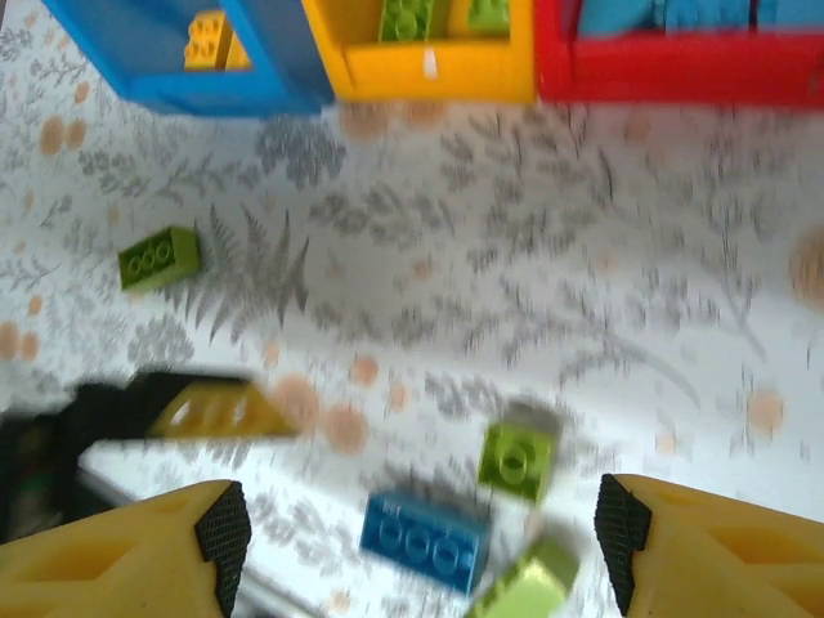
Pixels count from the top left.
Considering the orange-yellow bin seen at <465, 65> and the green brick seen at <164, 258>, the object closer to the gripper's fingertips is the orange-yellow bin.
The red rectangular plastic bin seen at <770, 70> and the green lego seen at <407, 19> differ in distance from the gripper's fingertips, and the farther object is the green lego.
